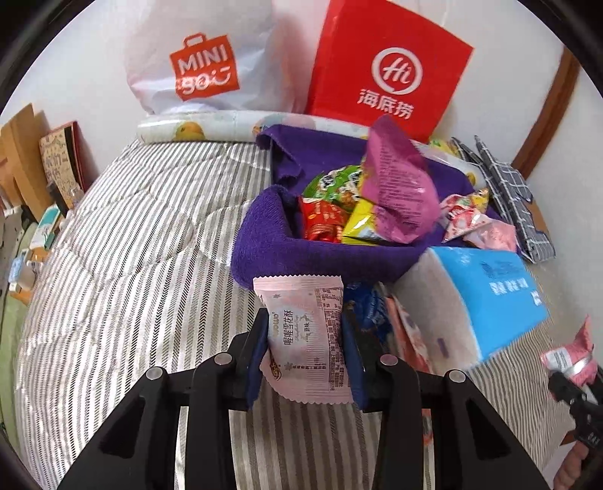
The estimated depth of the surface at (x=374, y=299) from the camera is 153 millimetres.
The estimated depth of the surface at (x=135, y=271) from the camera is 145 millimetres.
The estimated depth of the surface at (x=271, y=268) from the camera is 150 millimetres.
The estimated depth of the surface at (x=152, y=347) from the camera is 116 millimetres.
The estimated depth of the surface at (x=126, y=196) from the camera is 189 millimetres.
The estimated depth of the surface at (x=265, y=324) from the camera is 98 millimetres.
